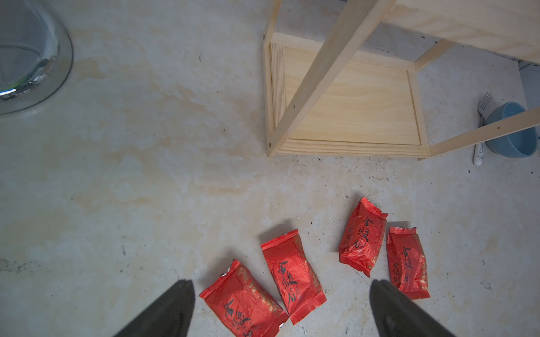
Horizontally, the red tea bag @ (362, 238) is offset from the gripper to the right.
In the gripper's forward direction, the gap from the tips to the red sachet @ (295, 277) measures 10.0 cm.
Moving straight along its axis, the tool tip reaches the level of the red tea bag @ (362, 238) after 14.1 cm.
To center on the red sachet @ (295, 277), the arm must translate right.
